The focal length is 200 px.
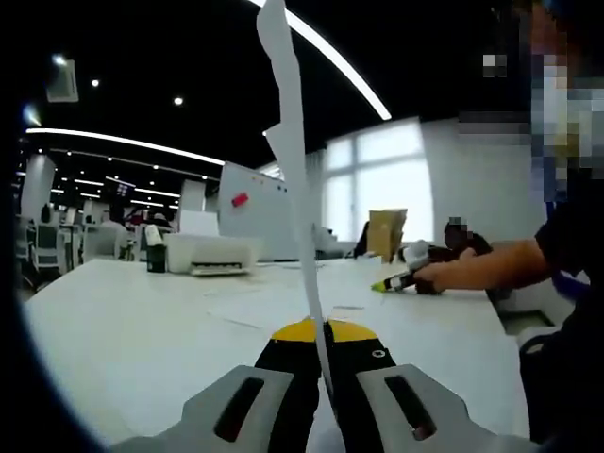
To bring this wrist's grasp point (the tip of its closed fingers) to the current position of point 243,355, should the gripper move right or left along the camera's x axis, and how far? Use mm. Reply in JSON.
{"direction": "left", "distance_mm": 86}

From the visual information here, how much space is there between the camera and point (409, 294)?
1.568ft

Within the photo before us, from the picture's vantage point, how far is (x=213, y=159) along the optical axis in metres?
3.592

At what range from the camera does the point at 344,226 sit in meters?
2.960

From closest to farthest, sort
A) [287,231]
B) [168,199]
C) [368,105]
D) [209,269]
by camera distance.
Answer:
[209,269] < [287,231] < [368,105] < [168,199]

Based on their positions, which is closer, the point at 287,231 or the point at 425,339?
the point at 425,339

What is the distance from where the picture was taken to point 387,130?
263.4 cm

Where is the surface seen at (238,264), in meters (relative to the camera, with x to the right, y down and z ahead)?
(-0.364, 0.170, 0.832)

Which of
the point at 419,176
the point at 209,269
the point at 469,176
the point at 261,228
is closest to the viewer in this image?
the point at 209,269

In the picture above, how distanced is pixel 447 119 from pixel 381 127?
105.2 cm

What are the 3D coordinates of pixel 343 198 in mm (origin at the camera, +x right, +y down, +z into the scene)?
(377, -430, 3021)

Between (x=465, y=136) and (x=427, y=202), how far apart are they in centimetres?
109.4

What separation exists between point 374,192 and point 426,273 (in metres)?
2.415

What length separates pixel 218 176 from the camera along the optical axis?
4.978 m

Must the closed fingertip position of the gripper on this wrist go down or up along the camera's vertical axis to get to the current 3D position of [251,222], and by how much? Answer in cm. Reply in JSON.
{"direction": "up", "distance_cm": 8.0}

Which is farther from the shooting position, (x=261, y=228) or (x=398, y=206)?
(x=398, y=206)

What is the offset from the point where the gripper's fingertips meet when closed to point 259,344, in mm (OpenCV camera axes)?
(-76, 102, 92)

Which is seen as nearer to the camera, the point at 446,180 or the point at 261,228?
the point at 261,228

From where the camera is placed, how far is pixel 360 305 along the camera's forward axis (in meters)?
0.412

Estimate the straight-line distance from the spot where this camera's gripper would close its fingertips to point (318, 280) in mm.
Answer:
602

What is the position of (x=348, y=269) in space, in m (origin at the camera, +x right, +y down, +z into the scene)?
(0.157, 0.229, 1.045)

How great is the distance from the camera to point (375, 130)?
2.769 meters

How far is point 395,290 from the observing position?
539 millimetres

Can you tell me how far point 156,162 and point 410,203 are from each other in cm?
547.3

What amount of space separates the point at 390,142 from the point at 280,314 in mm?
2883

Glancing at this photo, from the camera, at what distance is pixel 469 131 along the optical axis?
1831 millimetres

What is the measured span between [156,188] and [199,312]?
6561 mm
